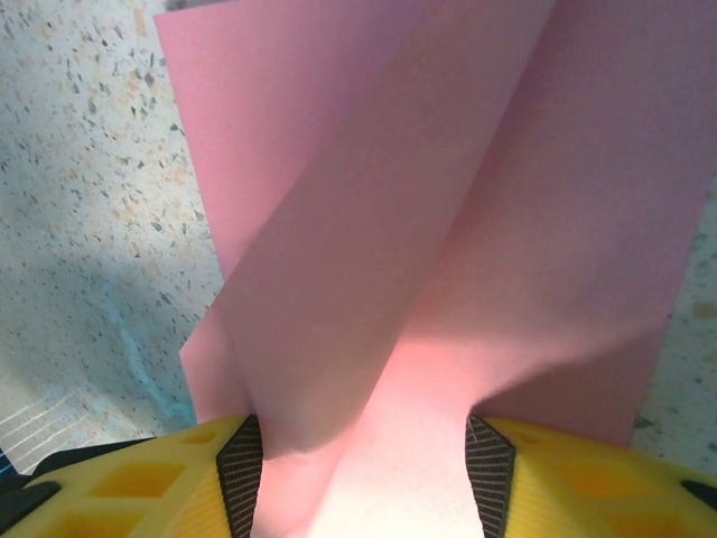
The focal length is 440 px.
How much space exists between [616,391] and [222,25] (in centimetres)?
9.6

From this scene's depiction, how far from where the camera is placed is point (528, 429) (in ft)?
0.262

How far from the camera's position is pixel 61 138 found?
132 mm

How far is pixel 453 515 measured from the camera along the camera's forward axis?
0.349 feet

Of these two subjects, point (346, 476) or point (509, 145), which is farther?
point (346, 476)

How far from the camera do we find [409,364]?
0.302ft

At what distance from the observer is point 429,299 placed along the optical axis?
8.3cm

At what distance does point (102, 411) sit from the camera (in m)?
0.231

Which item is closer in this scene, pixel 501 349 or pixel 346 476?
pixel 501 349

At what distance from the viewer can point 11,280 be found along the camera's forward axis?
219mm

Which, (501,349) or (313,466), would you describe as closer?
(501,349)

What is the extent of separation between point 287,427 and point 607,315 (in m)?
0.066

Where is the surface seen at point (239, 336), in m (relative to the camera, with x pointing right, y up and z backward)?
(-0.025, -0.013, -0.090)

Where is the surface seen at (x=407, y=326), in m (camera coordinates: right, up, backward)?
(0.009, -0.011, -0.088)

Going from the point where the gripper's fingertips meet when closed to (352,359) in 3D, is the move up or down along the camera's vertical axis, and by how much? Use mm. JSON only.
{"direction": "up", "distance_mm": 17}

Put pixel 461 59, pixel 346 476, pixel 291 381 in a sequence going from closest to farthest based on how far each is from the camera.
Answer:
pixel 461 59
pixel 291 381
pixel 346 476

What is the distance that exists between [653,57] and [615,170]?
0.045ft

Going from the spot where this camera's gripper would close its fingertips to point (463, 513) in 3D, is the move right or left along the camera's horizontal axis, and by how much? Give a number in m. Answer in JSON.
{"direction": "right", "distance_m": 0.023}

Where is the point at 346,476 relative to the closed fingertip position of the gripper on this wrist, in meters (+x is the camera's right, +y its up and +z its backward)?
(-0.005, -0.022, -0.029)

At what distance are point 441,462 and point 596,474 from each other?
0.129 feet

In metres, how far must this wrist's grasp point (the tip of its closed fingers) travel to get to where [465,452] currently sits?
0.023

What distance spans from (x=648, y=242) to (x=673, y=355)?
0.018 m

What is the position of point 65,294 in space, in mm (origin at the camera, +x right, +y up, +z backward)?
(-127, -9, -187)

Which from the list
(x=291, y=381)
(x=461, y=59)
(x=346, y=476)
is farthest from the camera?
(x=346, y=476)

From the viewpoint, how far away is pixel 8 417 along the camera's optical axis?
39.2 centimetres

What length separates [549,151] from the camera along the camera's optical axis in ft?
0.200

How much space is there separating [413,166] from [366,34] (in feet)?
0.071
